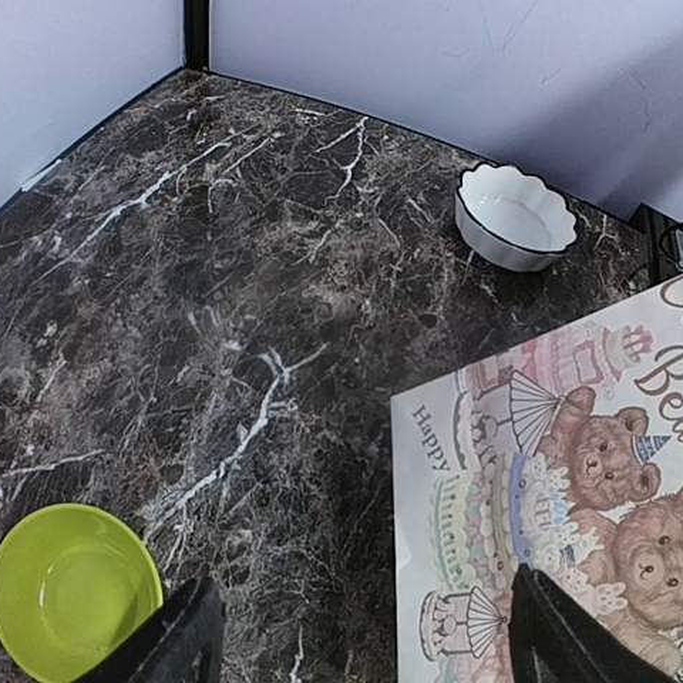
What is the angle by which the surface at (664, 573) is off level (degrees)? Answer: 51
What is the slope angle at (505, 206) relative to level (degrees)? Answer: 18
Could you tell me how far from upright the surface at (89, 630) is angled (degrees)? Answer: 83
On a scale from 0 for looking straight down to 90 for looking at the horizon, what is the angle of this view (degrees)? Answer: 34
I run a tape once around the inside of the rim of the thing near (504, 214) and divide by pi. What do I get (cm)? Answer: 12.7
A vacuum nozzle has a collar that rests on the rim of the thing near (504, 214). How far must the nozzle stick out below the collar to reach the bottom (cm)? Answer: 3.0
